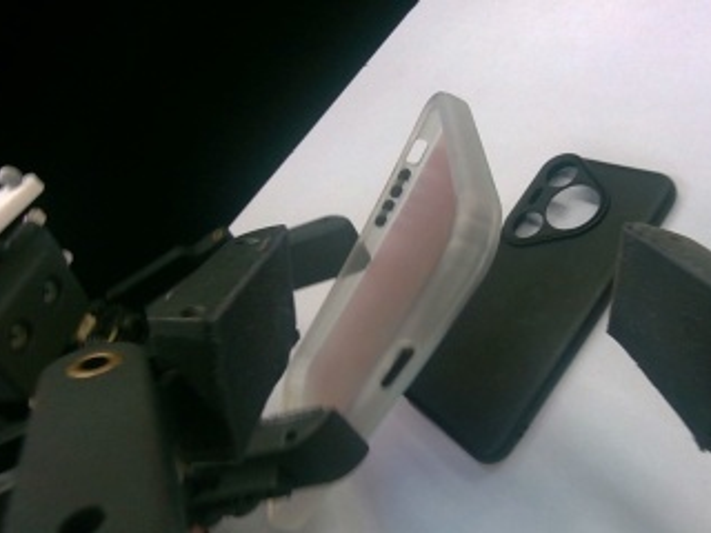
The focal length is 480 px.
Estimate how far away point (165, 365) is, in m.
0.070
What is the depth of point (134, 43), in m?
0.620
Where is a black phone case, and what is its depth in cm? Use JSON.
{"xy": [503, 356], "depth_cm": 23.3}
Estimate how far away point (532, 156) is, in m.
0.308
